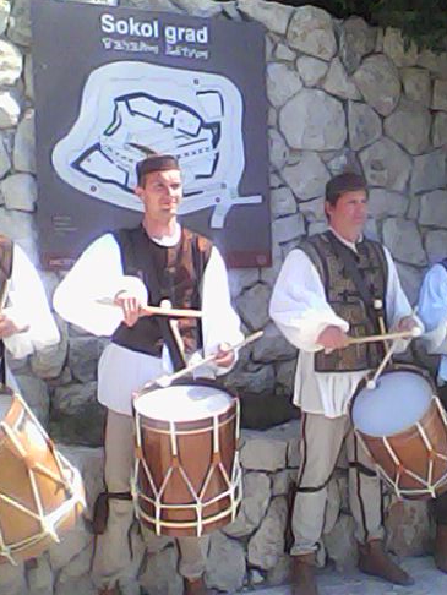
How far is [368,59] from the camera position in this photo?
12.8ft

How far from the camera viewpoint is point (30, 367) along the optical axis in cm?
328

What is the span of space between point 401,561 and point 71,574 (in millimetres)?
1254

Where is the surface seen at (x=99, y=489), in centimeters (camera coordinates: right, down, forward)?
(-40, 61, 284)

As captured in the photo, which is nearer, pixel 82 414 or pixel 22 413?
pixel 22 413

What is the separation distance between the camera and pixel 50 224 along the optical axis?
324cm

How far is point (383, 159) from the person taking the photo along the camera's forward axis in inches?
156

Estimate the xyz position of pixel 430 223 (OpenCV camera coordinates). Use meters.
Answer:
(0.95, -0.34, 4.04)

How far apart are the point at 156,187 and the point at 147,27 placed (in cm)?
101

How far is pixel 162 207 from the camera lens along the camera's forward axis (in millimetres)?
2677

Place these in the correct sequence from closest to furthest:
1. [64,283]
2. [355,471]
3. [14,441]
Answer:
1. [14,441]
2. [64,283]
3. [355,471]

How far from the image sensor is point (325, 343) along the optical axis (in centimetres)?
279

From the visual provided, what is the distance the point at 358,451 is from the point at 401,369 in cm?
42

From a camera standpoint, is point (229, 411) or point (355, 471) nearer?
point (229, 411)

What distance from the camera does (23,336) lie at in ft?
8.48

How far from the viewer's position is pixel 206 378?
8.64ft

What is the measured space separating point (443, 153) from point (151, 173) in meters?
1.87

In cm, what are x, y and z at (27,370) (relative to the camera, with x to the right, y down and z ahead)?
(-72, 27, 328)

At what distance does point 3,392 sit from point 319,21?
2231 mm

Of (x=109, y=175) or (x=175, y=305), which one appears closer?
(x=175, y=305)

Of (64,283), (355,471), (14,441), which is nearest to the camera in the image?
(14,441)

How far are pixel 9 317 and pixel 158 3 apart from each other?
1641mm

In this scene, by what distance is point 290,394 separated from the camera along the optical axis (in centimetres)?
375
